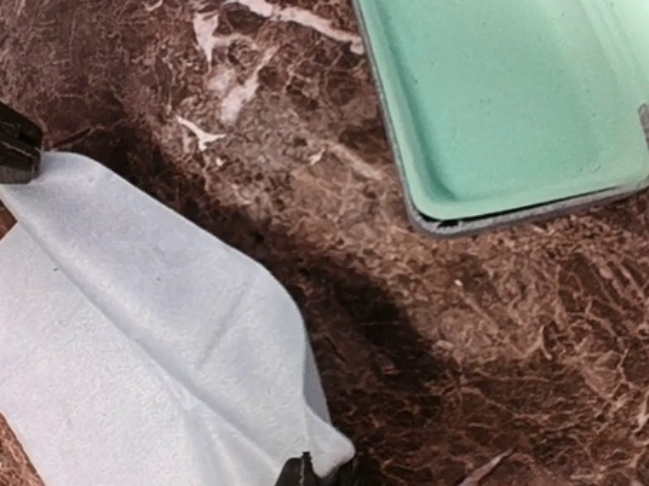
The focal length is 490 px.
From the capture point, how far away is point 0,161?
97 millimetres

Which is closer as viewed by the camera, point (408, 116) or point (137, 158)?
point (408, 116)

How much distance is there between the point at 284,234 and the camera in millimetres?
132

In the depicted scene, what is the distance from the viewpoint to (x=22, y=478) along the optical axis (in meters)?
0.136

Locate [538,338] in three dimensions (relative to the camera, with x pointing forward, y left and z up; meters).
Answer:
(0.116, -0.055, -0.025)

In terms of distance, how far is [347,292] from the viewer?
0.127 m

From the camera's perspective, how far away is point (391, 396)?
121 millimetres

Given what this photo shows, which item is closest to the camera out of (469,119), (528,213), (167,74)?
(528,213)

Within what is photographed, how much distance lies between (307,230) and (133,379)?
6.8cm

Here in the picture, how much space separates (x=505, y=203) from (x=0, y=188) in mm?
137

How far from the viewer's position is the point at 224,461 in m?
0.123

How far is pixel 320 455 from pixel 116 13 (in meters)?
0.160

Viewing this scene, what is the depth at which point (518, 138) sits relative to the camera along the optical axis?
0.121 meters

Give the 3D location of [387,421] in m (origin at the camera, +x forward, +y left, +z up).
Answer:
(0.120, -0.016, -0.046)

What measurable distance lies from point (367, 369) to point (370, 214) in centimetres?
4.1

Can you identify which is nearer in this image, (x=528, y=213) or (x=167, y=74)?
(x=528, y=213)

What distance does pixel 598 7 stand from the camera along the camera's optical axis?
107 mm

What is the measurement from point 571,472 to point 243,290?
9.9cm

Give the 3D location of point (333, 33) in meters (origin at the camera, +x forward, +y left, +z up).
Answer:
(0.138, -0.003, 0.063)

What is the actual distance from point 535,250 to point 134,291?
0.103 m

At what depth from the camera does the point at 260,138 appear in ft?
0.449

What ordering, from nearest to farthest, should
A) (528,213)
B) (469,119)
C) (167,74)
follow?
(528,213) < (469,119) < (167,74)
